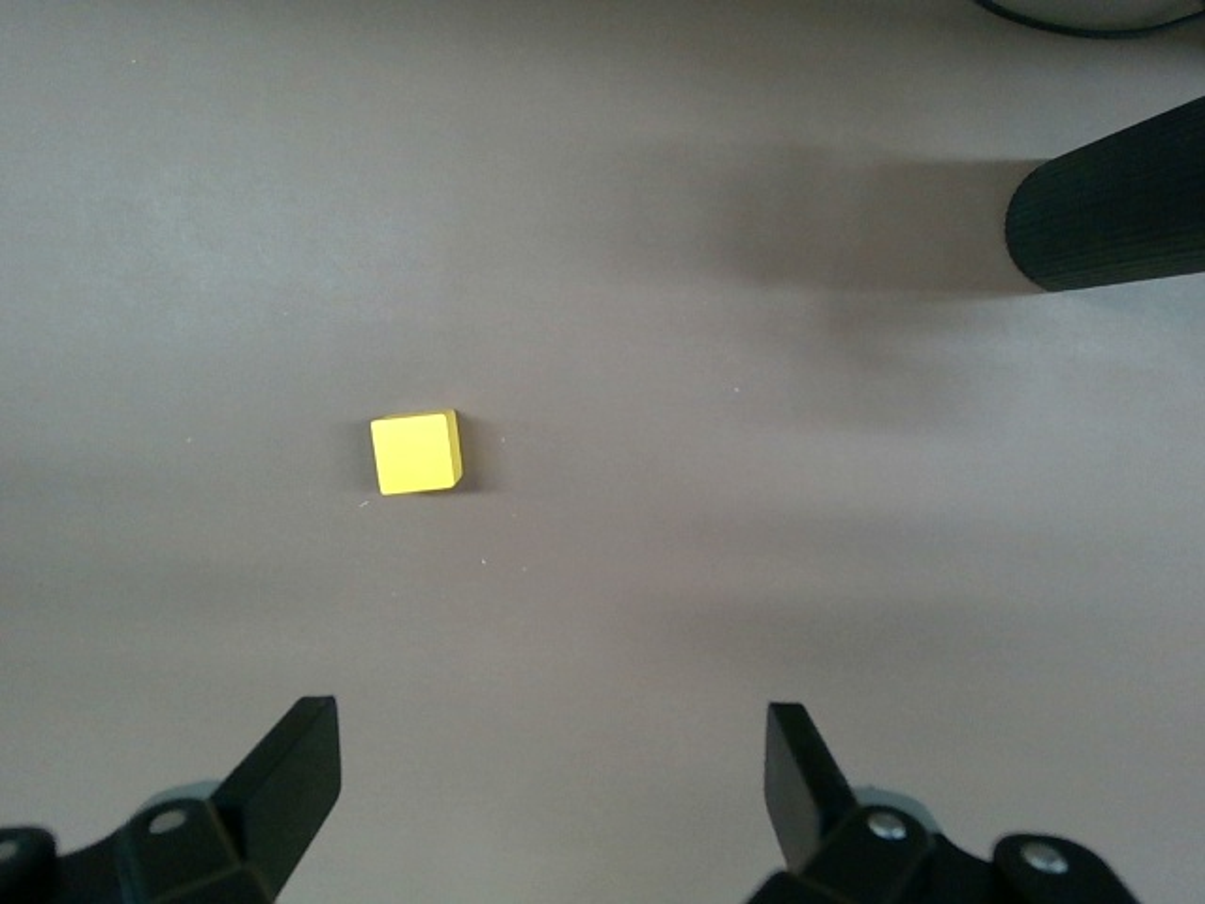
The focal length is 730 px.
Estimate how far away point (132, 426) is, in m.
0.512
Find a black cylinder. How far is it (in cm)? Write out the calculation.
Location: (1106, 215)
Endpoints: (1101, 140), (1120, 280)
Size in pixels = sqrt((1120 - 1101)^2 + (280 - 140)^2) = 141 px
Real size: about 8.5 cm
Depth = focal length * real size / size in pixels = 730 * 8.5 / 141 = 44.0 cm
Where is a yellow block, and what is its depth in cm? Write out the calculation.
Location: (417, 447)
Endpoints: (376, 457), (458, 448)
Size in pixels = sqrt((458 - 376)^2 + (457 - 448)^2) = 82 px
Real size: about 5.3 cm
Depth = focal length * real size / size in pixels = 730 * 5.3 / 82 = 47.2 cm
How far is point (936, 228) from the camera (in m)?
0.525
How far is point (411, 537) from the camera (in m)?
0.534
